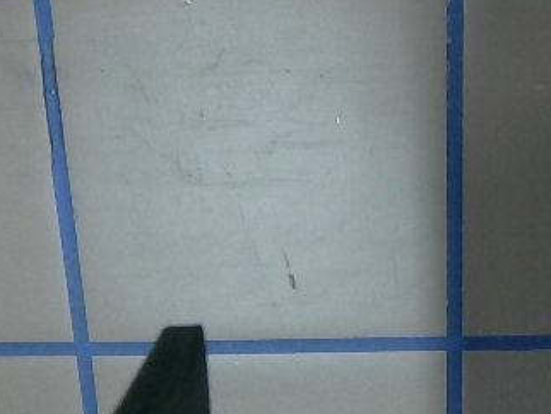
Operator: distance the surface at (137, 82) and the surface at (319, 185)
Write numbers in words.
Robot: Twelve centimetres
Operator: How far does the camera sit from the surface at (142, 118)? Write numbers in words.
Robot: Forty-nine centimetres
Operator: Please report the distance between the lens and the surface at (84, 301). Write numbers in words.
Robot: Fifty-three centimetres
Operator: How far is the surface at (137, 82) from where the picture was taken? Write numbers in words.
Robot: Forty-eight centimetres
Operator: Estimate, in the real 3D scene, the distance from the surface at (368, 303) to the surface at (385, 86). Write numbers in words.
Robot: Fourteen centimetres
Operator: need distance the surface at (142, 118) to the surface at (84, 301)
Write numbers in words.
Robot: Thirteen centimetres
Operator: Give me the range from the camera to the surface at (368, 303). Write numbers in words.
Robot: Fifty-one centimetres
